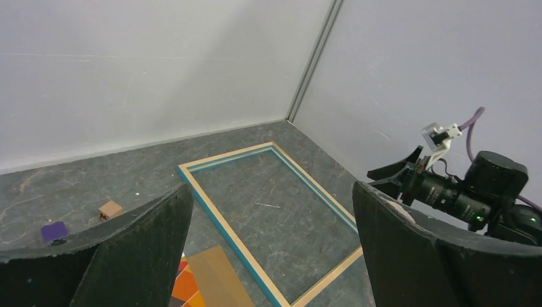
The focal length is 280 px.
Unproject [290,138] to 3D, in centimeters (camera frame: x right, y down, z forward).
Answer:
(5.5, -5.8, 101.1)

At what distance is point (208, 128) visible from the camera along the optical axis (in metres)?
0.881

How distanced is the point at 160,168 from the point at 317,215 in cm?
42.6

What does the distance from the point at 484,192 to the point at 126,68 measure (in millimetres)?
726

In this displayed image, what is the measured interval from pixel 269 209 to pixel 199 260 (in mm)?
224

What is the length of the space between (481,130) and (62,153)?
3.343 feet

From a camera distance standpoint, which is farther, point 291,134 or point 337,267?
point 291,134

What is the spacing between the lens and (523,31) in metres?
0.605

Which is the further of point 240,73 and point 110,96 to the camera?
point 240,73

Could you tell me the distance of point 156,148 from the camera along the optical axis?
74.9 centimetres

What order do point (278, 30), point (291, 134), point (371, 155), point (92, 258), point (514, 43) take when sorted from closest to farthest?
point (92, 258) → point (514, 43) → point (278, 30) → point (371, 155) → point (291, 134)

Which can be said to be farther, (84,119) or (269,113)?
(269,113)

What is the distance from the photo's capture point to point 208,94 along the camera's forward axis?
80.5 centimetres

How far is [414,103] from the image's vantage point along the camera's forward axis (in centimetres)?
79.8

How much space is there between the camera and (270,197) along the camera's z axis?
74.1cm

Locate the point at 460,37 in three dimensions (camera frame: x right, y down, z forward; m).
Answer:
(0.466, -0.294, 0.688)

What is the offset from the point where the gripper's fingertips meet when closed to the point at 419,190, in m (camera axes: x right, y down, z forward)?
(0.245, 0.043, 0.315)

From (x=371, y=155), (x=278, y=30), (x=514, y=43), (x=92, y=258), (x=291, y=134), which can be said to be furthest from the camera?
(x=291, y=134)

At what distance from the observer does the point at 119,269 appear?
0.079 m

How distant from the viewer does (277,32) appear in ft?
2.736

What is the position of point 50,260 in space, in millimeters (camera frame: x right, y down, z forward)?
(-45, 21, 55)

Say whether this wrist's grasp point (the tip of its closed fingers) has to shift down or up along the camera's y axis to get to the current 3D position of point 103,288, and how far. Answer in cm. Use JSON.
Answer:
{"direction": "down", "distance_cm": 1.7}

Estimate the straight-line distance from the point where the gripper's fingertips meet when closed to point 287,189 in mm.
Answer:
642

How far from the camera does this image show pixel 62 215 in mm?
525

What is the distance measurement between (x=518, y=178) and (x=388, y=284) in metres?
0.425

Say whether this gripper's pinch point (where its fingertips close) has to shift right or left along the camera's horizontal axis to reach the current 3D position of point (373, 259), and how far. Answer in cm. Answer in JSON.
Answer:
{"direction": "right", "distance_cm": 4.4}

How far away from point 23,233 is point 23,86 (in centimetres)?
27.0
